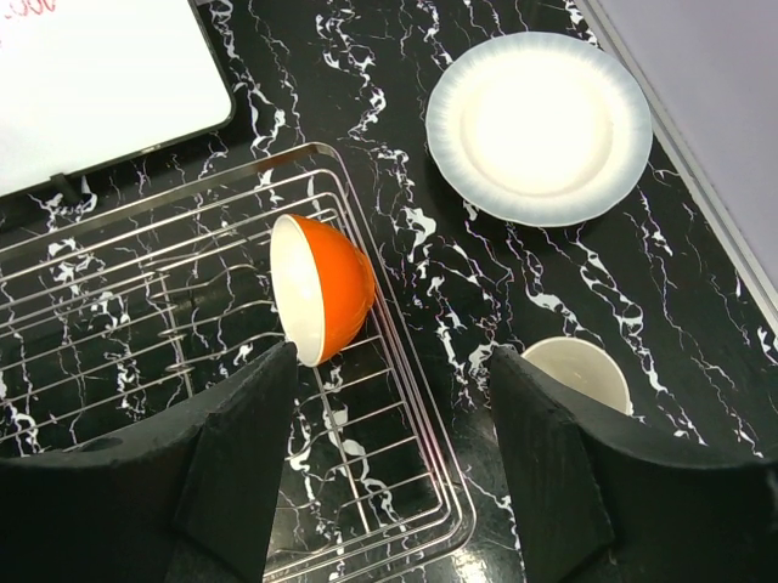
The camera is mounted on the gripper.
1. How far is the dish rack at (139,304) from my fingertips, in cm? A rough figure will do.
39
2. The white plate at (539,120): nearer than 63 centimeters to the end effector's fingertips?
Yep.
